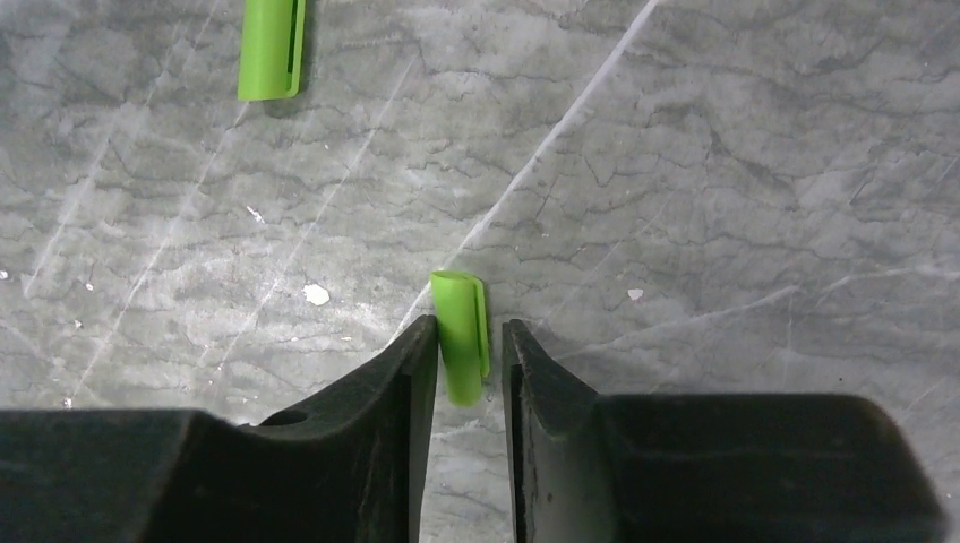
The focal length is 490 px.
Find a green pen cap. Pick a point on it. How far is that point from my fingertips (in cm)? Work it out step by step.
Where the fingertips would meet: pixel (469, 331), depth: about 14.9 cm
Green pen cap: pixel (271, 48), depth: about 12.6 cm
Forward = object depth - fingertip depth = 12.6 - 14.9 = -2.3 cm
Right of the fingertips: about -5.0 cm
Down from the fingertips: about -7.6 cm
Total distance = sqrt(forward^2 + right^2 + down^2) = sqrt((-2.3)^2 + (-5.0)^2 + (-7.6)^2) = 9.4 cm
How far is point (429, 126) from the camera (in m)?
0.138
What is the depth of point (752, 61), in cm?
12.8
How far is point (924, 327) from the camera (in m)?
0.144
